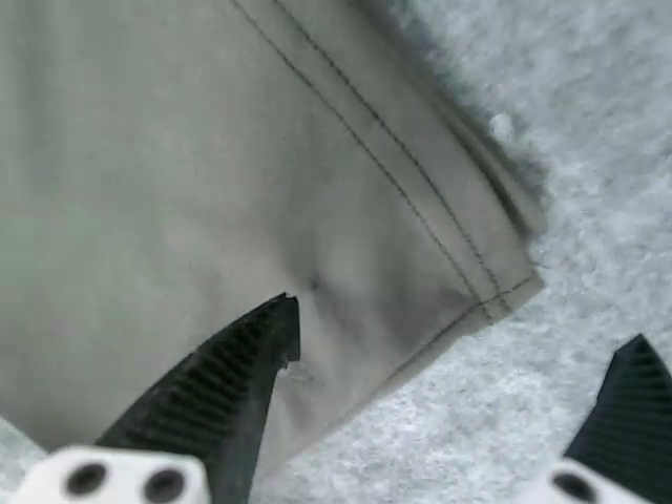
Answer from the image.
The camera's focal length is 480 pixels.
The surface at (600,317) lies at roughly 148 mm from the camera.
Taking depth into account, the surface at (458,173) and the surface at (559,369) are 75 mm apart.
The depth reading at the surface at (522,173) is 135 mm.
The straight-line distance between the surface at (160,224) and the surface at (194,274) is 21 mm.
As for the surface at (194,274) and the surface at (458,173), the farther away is the surface at (194,274).
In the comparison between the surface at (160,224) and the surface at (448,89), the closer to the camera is the surface at (448,89).
